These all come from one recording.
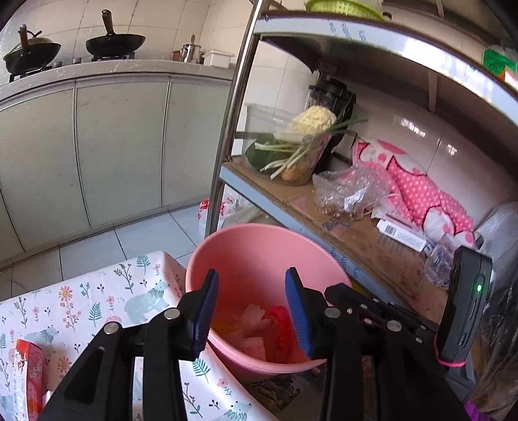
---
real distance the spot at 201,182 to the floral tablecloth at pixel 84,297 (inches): 39
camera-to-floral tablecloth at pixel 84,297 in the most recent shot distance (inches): 7
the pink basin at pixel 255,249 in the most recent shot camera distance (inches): 13
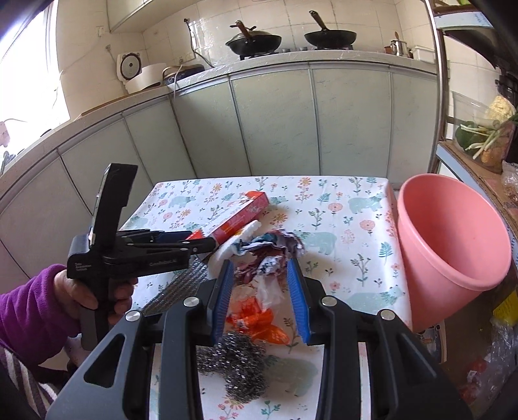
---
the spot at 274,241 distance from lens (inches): 8
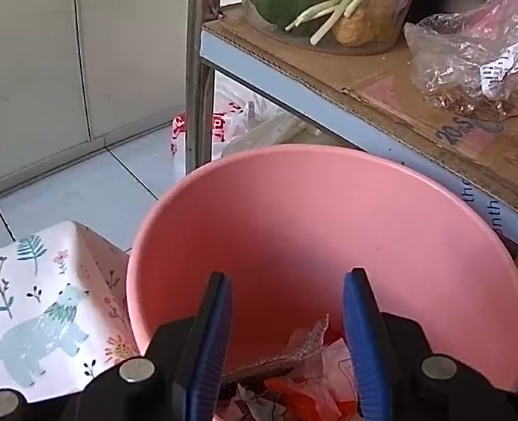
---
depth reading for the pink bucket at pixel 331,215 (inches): 13
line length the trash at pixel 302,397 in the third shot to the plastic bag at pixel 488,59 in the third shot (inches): 11
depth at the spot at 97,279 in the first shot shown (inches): 8
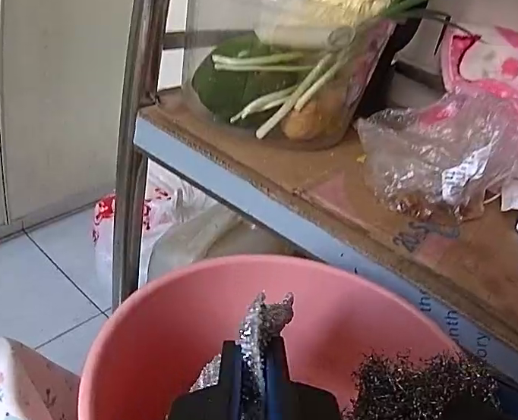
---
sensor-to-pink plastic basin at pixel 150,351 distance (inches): 10
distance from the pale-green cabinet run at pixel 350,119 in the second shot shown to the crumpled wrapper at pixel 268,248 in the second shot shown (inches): 35
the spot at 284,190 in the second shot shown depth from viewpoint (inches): 14
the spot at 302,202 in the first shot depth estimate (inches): 17
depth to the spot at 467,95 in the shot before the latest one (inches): 14
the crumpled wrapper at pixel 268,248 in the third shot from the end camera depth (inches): 8
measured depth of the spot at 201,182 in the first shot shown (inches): 45
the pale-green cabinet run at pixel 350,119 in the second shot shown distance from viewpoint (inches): 32
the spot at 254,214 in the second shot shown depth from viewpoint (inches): 12
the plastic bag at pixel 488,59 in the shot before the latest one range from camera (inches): 12
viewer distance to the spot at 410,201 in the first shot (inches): 18
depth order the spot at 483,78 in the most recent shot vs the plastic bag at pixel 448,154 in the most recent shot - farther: spot at 483,78 in the most recent shot
